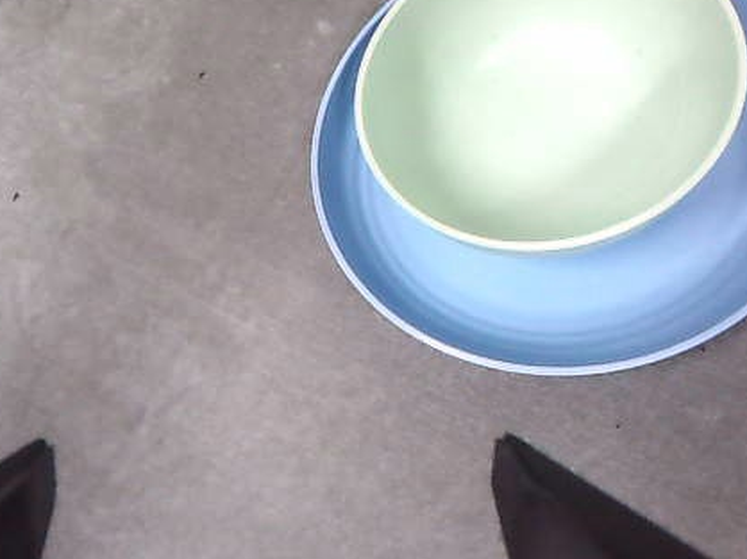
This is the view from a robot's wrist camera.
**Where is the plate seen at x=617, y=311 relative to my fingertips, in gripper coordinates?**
134 mm right, 57 mm down, 185 mm forward

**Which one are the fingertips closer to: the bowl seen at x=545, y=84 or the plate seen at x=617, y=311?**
plate

